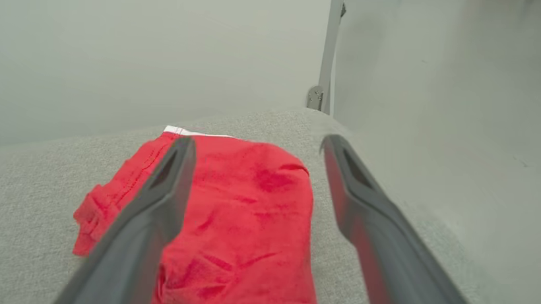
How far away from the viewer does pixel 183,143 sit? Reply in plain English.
Measured from the camera, pixel 183,143 is 95 millimetres away.
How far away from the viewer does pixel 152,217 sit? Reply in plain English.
Measured from the camera, pixel 152,217 is 75 millimetres away.
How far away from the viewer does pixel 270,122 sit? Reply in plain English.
Measured from the camera, pixel 270,122 is 363 millimetres away.
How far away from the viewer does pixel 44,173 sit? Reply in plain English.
Measured from the camera, pixel 44,173 is 264 millimetres away.
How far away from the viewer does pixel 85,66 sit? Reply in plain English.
Measured from the camera, pixel 85,66 is 525 millimetres away.
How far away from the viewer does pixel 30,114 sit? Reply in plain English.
Measured from the camera, pixel 30,114 is 546 millimetres away.
